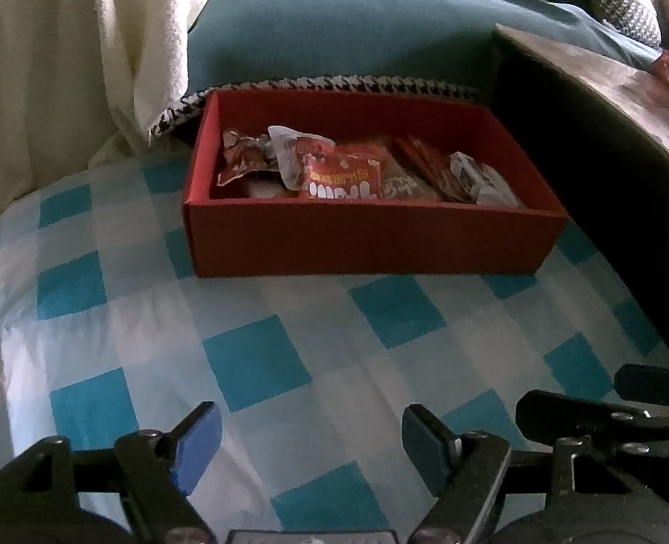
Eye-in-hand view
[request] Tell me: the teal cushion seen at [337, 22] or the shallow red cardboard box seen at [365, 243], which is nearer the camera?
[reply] The shallow red cardboard box
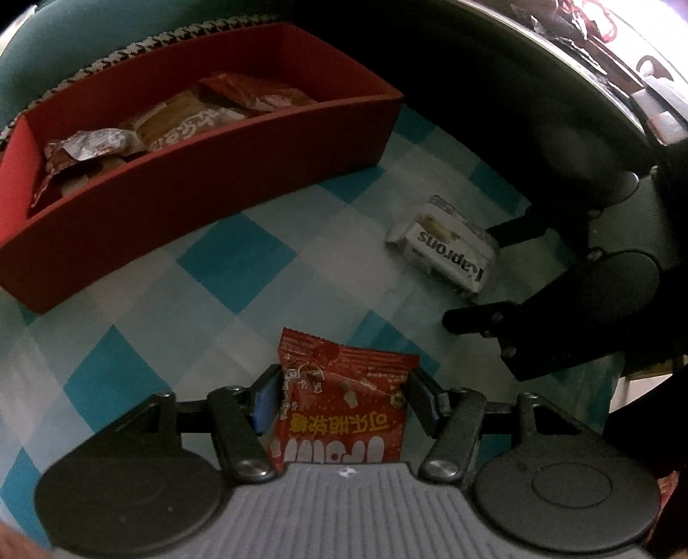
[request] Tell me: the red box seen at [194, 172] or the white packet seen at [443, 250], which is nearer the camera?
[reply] The red box
